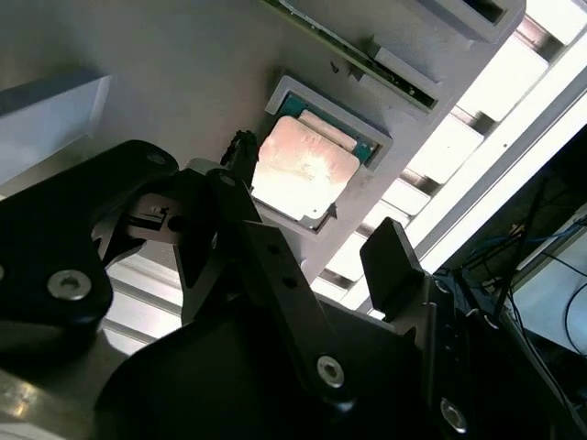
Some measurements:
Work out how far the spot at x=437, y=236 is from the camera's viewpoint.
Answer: 21.1 centimetres
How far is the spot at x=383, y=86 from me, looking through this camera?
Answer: 13.7 centimetres
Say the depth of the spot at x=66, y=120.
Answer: 14.8 centimetres
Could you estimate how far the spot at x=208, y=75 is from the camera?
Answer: 16.2 centimetres
